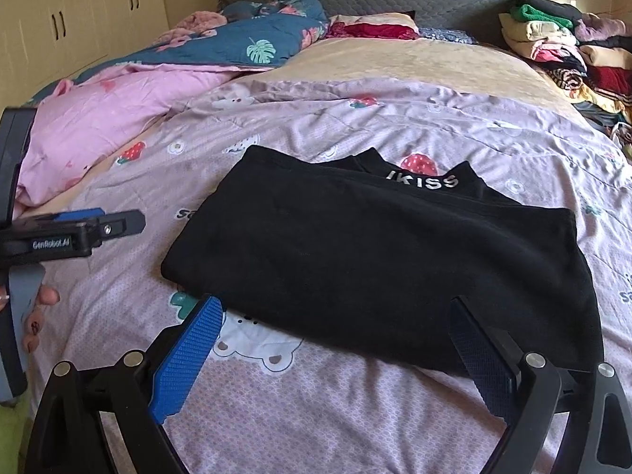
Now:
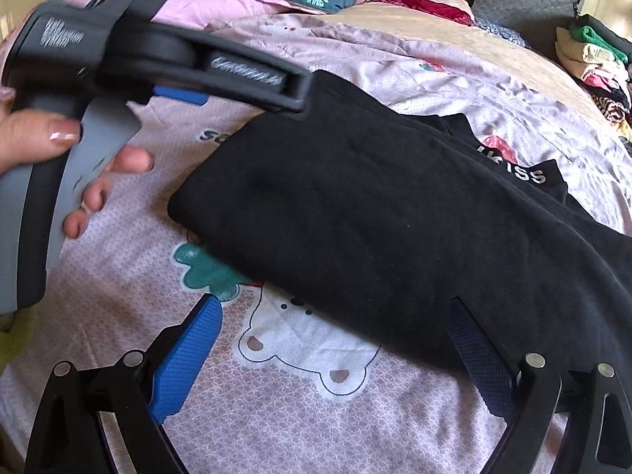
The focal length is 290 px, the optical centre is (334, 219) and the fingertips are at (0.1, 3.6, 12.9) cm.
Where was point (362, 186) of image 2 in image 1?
[279, 232]
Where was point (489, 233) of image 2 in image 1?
[377, 245]
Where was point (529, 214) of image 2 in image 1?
[419, 220]
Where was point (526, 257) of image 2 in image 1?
[411, 255]
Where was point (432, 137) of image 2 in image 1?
[339, 178]
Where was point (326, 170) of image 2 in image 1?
[255, 225]
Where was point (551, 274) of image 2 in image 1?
[437, 263]
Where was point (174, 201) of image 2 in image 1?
[164, 266]
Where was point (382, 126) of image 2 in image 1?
[299, 181]
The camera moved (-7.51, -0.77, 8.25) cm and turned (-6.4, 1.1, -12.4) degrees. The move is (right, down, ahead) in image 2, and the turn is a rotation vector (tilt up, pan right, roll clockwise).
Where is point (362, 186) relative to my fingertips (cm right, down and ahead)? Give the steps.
Match in image 1: (279, 232)
Lens distortion: small
With the camera's turn undone = (279, 232) rotated by (6.4, -1.1, 12.4) degrees = (275, 187)
Parallax in x = 275 - 362 = -87 px
Pixels from centre = 275 - 334 = -59 px
Depth = (focal length · move right - pixels from centre · move ahead) / parallax = (290 · (-7.51) - (-59) · 8.25) / (-87) = (-2177.9 - (-486.75)) / (-87) = -1691.15 / (-87) = 19.4 cm
Right of the camera = (x - centre x) · depth / focal length = (362 - 334) · 19.4 / 290 = 1.9 cm
Down from the camera = (y - centre y) · depth / focal length = (186 - 219) · 19.4 / 290 = -2.2 cm
From the fingertips = (right, down, depth) - fingertips = (1.9, -2.2, 19.4) - (0.1, 3.6, 12.9) = (1.8, -5.8, 6.5) cm
Would the fingertips close on that exact spot? no
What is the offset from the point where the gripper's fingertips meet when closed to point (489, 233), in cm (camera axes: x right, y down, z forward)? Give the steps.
Match in image 1: (377, 245)
Lens distortion: too large to triangulate
Depth by eye ≈ 17.8 cm
Right of the camera ≈ 10.6 cm
Down from the camera ≈ 1.0 cm
From the fingertips = (right, down, depth) - fingertips = (10.6, 1.0, 17.8) - (0.1, 3.6, 12.9) = (10.5, -2.6, 4.9) cm
Would the fingertips close on that exact spot? no
